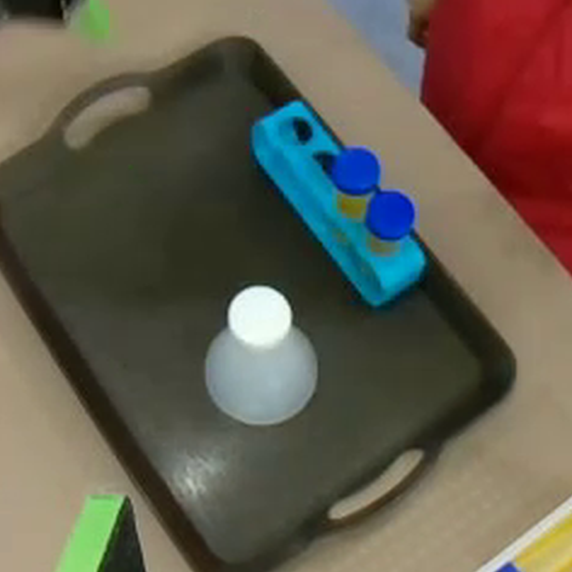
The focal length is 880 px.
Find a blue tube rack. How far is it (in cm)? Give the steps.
Location: (294, 144)
Opposite edges: (266, 114), (406, 289)
Apparent span = sqrt((406 - 266)**2 + (289 - 114)**2) = 224 px
True span ~ 17.4 cm
Distance from the camera = focal length * true span / apparent span = 880 * 17.4 / 224 = 68.4 cm
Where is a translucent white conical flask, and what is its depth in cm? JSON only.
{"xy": [260, 364], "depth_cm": 56.4}
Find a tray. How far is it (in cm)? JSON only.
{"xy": [136, 216], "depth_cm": 70.1}
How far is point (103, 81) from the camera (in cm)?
70.9
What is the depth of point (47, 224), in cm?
69.1
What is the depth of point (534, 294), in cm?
71.1
